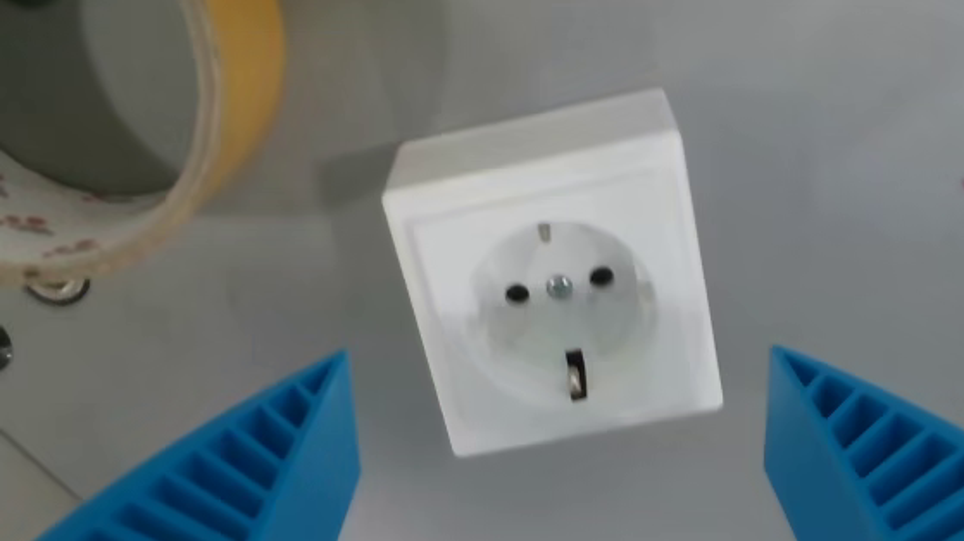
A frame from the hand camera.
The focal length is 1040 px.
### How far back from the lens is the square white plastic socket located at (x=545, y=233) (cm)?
22 centimetres

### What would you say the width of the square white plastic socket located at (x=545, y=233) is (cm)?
6 centimetres

